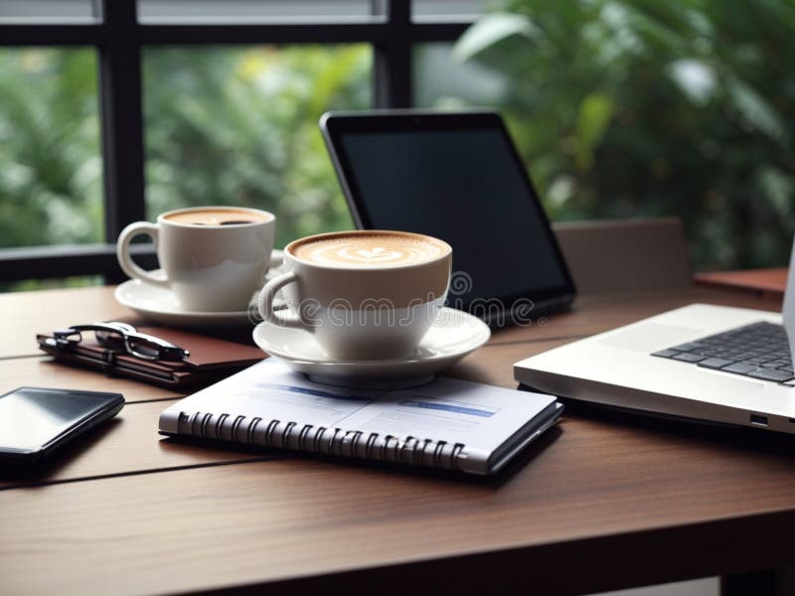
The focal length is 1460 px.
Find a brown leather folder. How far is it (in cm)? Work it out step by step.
Pixel: (159, 371)
Endpoints: (40, 347), (266, 357)
Size in pixels = sqrt((266 - 40)^2 + (357 - 347)^2) = 226 px
True size: about 15.0 cm
Depth = focal length * true size / size in pixels = 1460 * 15.0 / 226 = 96.9 cm
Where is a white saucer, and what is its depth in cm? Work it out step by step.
Pixel: (379, 372)
Endpoints: (263, 350), (488, 340)
Size in pixels = sqrt((488 - 263)^2 + (350 - 340)^2) = 225 px
True size: about 14.1 cm
Depth = focal length * true size / size in pixels = 1460 * 14.1 / 225 = 91.5 cm
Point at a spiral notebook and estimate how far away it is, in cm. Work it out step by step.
Pixel: (368, 418)
Endpoints: (168, 409), (547, 427)
Size in pixels = sqrt((547 - 168)^2 + (427 - 409)^2) = 379 px
True size: about 21.9 cm
Depth = focal length * true size / size in pixels = 1460 * 21.9 / 379 = 84.4 cm
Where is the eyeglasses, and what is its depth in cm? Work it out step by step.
Pixel: (123, 341)
Endpoints: (54, 332), (190, 353)
Size in pixels = sqrt((190 - 54)^2 + (353 - 332)^2) = 138 px
True size: about 9.2 cm
Depth = focal length * true size / size in pixels = 1460 * 9.2 / 138 = 97.3 cm
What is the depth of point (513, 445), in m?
0.82
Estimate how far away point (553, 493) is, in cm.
78.3
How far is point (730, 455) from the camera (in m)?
0.83
